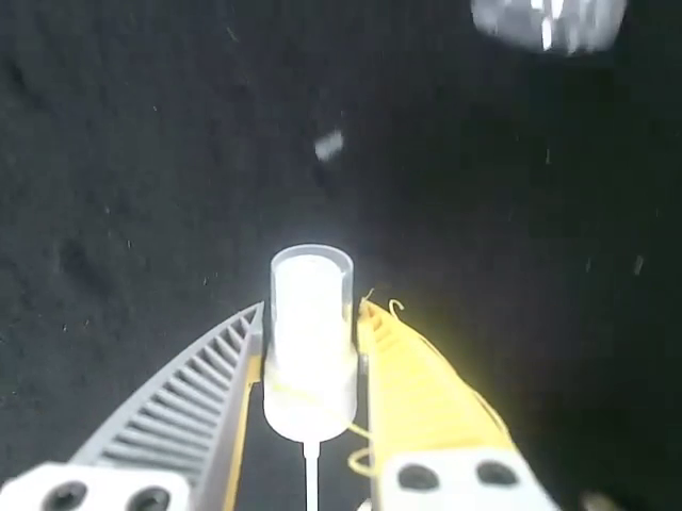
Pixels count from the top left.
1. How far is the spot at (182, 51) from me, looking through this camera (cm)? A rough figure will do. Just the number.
19
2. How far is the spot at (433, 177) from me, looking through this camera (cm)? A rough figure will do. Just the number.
19
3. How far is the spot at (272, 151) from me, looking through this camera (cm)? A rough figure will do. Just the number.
19
